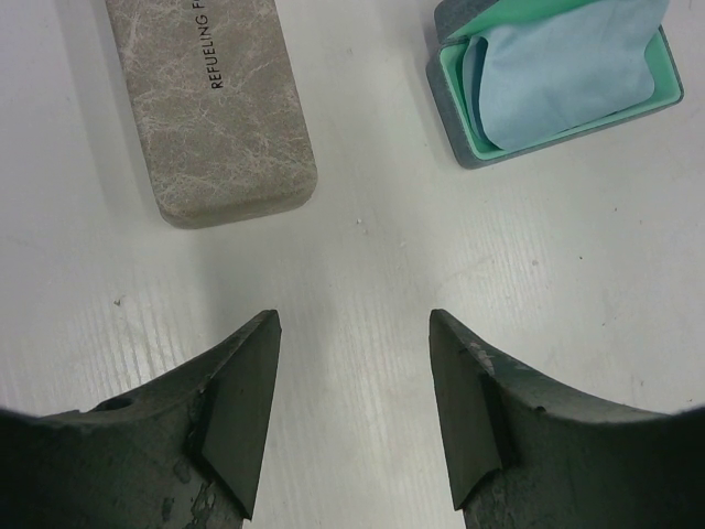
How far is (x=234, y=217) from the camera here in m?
0.190

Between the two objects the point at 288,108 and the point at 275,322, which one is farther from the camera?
the point at 288,108

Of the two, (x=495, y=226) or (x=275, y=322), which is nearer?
(x=275, y=322)

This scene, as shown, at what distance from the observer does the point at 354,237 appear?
217mm

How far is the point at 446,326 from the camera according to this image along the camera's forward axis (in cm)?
12.2

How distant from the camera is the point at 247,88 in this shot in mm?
175

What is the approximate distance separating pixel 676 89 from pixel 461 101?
0.154m

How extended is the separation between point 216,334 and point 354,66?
0.152 meters

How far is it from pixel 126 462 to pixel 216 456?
0.033 m

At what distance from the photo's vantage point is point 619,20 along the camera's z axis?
0.817 feet

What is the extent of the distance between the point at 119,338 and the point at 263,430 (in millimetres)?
100

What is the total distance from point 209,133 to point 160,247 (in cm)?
5.8

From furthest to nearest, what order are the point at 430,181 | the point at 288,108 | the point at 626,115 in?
the point at 626,115
the point at 430,181
the point at 288,108

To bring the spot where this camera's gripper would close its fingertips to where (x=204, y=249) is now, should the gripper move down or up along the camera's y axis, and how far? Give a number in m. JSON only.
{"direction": "up", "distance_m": 0.026}

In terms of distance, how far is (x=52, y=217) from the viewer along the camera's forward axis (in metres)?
0.181

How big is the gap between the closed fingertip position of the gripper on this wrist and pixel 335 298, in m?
0.063

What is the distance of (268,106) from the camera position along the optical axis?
0.579 ft

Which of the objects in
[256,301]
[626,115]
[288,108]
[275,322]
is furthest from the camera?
[626,115]

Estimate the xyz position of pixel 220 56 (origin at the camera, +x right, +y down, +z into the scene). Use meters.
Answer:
(-0.056, -0.084, 0.173)

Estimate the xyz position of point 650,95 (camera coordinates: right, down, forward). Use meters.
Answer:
(0.187, -0.108, 0.273)

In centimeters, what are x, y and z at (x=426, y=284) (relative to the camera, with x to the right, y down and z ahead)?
(3.5, 1.1, 22.6)

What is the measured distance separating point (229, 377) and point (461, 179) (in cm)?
18.3

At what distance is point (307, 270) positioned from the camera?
209mm

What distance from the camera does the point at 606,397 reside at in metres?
0.251

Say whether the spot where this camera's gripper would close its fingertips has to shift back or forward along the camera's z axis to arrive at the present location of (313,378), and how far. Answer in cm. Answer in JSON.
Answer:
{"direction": "forward", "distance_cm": 5.6}

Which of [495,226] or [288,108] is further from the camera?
[495,226]

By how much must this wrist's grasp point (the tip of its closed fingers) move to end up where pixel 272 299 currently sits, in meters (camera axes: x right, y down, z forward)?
(-0.039, -0.002, 0.054)
